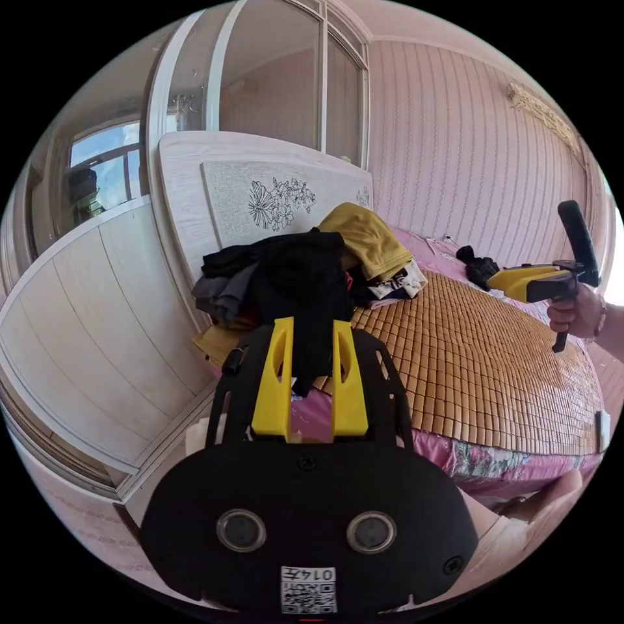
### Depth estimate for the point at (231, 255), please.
approx. 34.6 cm

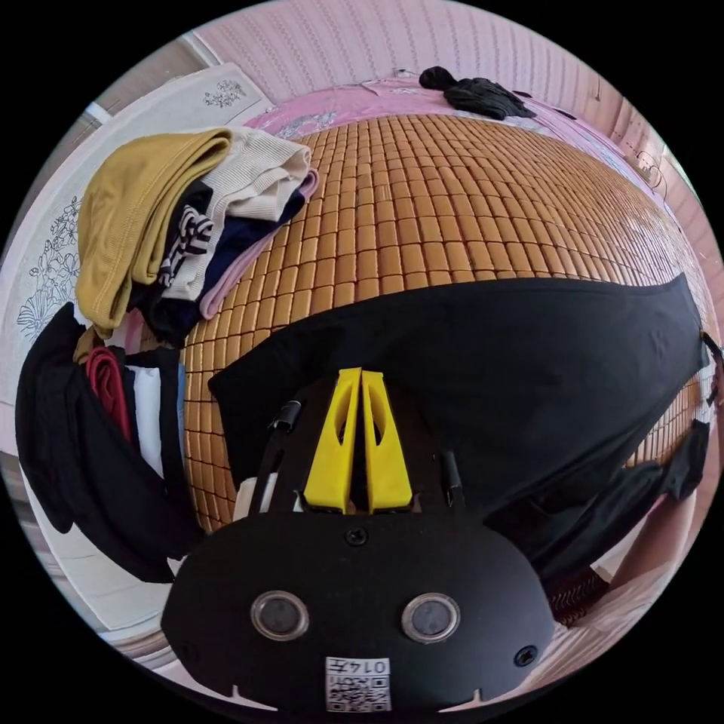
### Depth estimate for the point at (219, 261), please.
approx. 20.3 cm

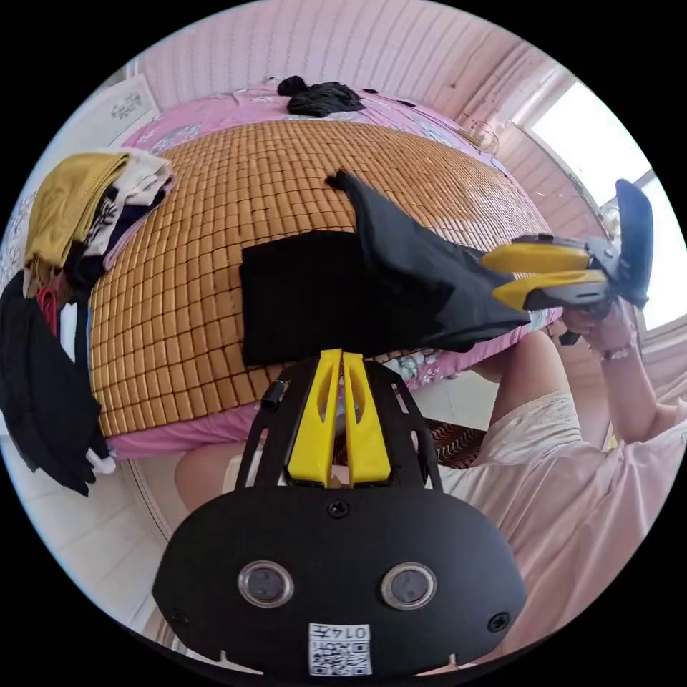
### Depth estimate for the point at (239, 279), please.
approx. 26.3 cm

